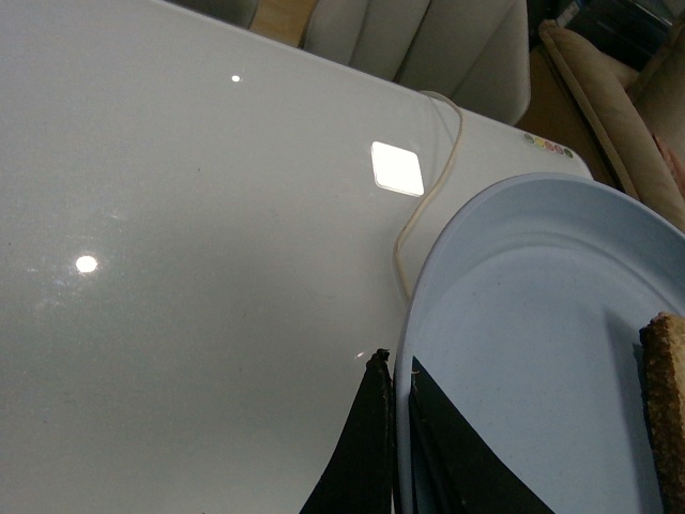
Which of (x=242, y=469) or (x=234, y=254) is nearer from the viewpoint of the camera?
(x=242, y=469)

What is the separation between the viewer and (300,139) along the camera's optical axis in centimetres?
53.1

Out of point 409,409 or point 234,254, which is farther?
point 234,254

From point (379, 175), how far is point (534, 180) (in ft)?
1.426

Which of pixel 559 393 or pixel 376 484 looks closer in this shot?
pixel 376 484

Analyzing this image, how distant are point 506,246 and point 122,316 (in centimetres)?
30.2

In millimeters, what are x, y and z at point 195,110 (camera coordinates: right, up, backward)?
(-167, 173, -482)

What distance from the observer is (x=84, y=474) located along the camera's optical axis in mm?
278

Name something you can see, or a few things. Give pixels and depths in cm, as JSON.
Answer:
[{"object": "pale-blue plate", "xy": [515, 320], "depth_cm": 13.9}]

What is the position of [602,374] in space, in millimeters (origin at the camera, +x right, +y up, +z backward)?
(89, -38, -145)

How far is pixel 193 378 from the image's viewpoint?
0.336 metres

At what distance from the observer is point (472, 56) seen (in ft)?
2.695

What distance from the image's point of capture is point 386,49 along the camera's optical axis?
0.786 meters

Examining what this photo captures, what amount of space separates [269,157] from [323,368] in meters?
0.250

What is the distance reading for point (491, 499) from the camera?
0.202ft

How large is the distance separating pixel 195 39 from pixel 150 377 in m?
0.436

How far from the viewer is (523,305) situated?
143mm

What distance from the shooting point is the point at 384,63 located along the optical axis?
2.633 feet
